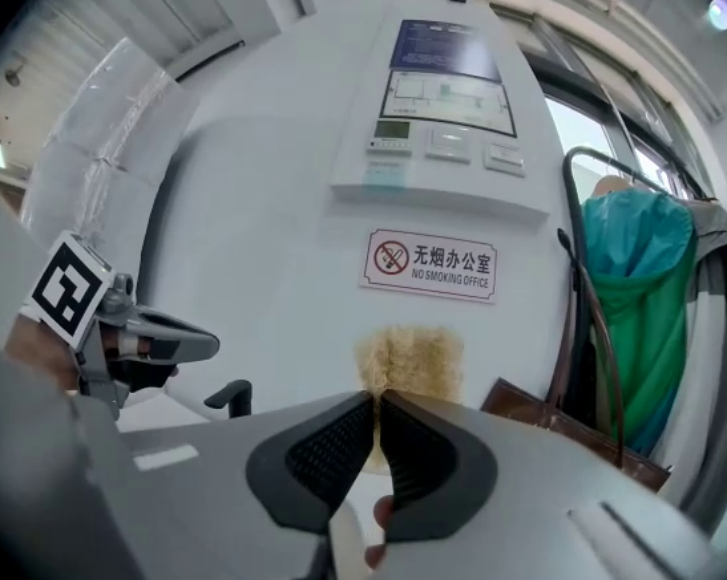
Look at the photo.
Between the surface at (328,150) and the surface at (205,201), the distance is thirty-six centimetres.
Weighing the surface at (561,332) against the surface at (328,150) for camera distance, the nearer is the surface at (561,332).
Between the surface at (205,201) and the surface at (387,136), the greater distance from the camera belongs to the surface at (205,201).
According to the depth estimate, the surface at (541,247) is twenty-nine centimetres from the camera.
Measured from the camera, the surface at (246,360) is thirty-nine centimetres away.
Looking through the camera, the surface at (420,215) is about thirty-six centimetres away.
